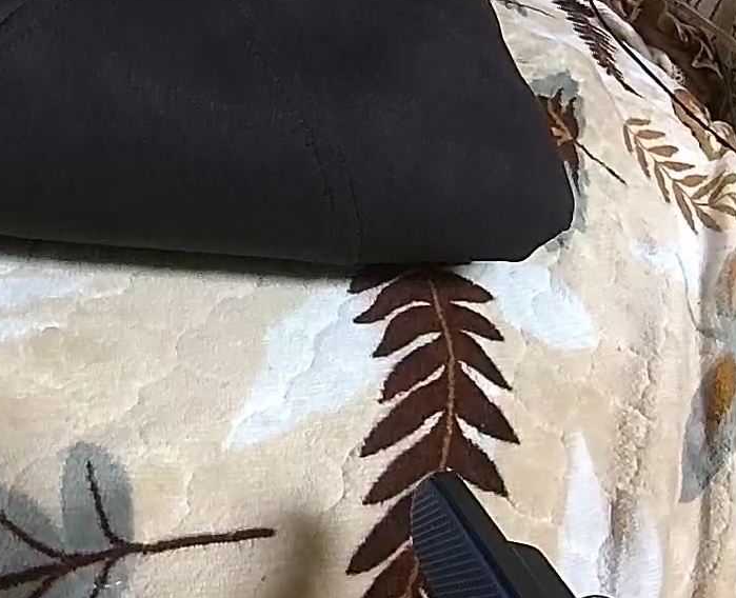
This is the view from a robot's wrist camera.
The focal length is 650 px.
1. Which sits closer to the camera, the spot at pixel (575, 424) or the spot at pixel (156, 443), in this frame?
spot at pixel (156, 443)
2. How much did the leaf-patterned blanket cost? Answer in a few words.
Can't tell from the photo.
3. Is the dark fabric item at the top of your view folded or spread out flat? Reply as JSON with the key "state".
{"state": "folded"}
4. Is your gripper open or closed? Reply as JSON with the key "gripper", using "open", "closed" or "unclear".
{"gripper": "unclear"}
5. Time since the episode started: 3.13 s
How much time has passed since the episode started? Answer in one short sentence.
3.13 seconds have passed since the episode started.
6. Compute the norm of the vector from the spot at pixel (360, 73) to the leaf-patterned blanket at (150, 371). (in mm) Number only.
100
